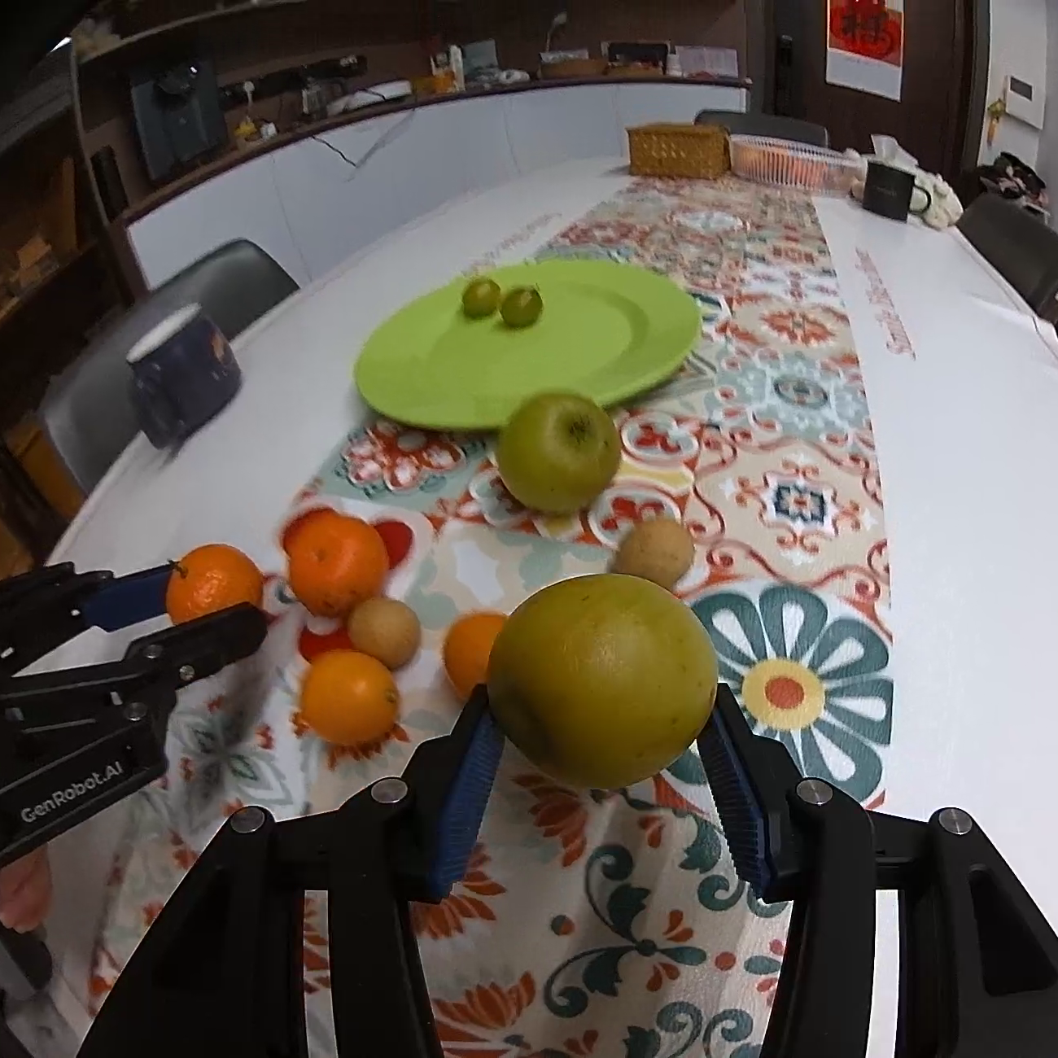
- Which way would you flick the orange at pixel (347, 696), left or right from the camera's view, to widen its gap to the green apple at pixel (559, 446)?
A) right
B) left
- B)
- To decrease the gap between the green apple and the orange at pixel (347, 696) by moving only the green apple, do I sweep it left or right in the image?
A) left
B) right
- A)
